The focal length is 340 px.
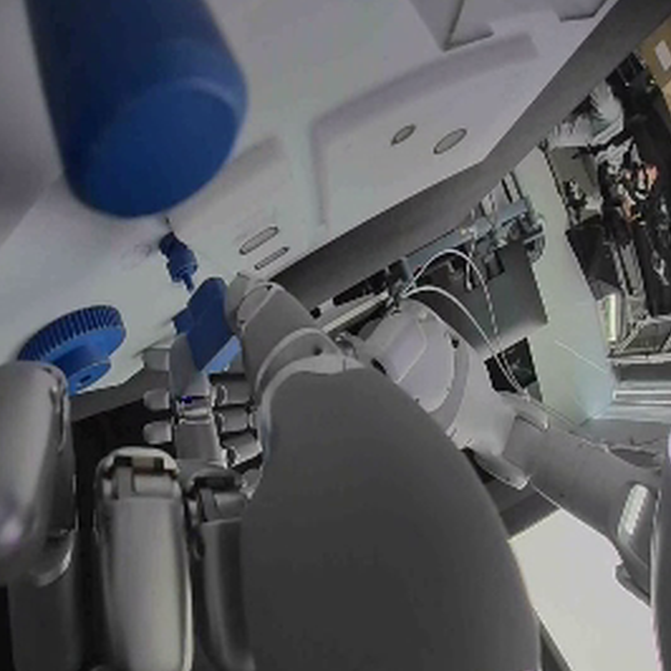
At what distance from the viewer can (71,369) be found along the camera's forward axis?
13.3cm

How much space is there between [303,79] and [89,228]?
0.080m

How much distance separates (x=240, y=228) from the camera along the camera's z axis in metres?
0.157

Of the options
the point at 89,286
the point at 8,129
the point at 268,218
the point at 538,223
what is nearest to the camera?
the point at 8,129

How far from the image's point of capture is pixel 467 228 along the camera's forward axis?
4.407ft

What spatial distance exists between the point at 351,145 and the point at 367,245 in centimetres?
28.0

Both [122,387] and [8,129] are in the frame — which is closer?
[8,129]

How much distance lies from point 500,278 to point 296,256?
144.5 cm

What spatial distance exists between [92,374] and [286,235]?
0.426 ft

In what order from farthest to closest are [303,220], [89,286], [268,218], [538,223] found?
[538,223], [303,220], [268,218], [89,286]

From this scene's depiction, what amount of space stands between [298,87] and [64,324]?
129 millimetres

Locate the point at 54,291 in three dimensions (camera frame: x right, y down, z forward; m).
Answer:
(-0.110, -0.020, 0.105)

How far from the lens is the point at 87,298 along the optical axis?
5.09 inches

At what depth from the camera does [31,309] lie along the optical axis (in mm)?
101

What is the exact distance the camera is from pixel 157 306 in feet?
0.647

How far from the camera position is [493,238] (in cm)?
149.4

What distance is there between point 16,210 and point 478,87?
0.591 feet

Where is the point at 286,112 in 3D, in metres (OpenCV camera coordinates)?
(-0.014, -0.063, 0.112)

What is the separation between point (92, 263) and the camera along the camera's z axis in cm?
11.1

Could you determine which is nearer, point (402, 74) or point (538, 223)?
point (402, 74)

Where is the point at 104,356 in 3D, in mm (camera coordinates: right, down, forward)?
(-122, 5, 153)

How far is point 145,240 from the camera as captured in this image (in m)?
0.126

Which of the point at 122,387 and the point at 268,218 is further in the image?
the point at 122,387
